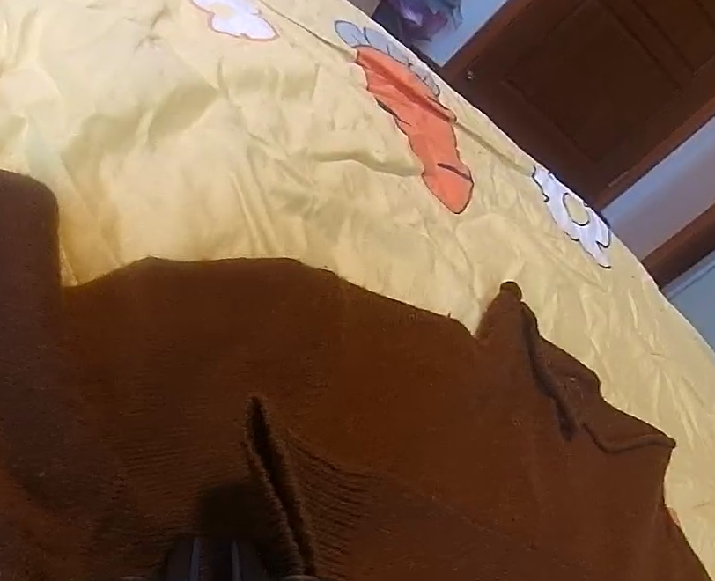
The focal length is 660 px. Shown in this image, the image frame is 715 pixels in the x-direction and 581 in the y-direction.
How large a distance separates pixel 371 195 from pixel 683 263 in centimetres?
134.8

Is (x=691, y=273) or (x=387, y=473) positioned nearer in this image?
(x=387, y=473)

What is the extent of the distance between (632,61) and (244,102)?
2334mm

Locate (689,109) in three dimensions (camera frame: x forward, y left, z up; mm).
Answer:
(2304, -1331, 740)

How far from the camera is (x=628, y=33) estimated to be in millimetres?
2126

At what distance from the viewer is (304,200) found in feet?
0.887

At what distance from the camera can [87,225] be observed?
185 millimetres

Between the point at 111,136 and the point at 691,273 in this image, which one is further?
the point at 691,273

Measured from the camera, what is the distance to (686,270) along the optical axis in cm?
142.0

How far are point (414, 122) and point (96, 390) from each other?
0.310m

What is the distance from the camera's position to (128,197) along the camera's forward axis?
0.203 meters

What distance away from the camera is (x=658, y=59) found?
2.182 metres

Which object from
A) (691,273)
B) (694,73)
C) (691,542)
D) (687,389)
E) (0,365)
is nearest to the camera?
(0,365)

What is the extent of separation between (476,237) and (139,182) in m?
0.210

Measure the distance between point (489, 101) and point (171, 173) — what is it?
2277mm

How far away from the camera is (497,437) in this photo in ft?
0.852

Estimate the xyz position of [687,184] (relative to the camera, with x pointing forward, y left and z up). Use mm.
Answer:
(2328, -1301, 446)

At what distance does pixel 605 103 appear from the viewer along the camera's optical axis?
7.624ft

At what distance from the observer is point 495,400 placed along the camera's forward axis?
0.892 ft

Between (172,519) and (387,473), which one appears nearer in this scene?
(172,519)

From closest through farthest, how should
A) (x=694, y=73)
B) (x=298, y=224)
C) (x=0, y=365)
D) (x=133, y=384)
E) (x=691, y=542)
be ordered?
1. (x=0, y=365)
2. (x=133, y=384)
3. (x=298, y=224)
4. (x=691, y=542)
5. (x=694, y=73)

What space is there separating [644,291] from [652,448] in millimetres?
238

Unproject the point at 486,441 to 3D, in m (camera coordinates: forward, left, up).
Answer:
(0.253, -0.052, -0.058)
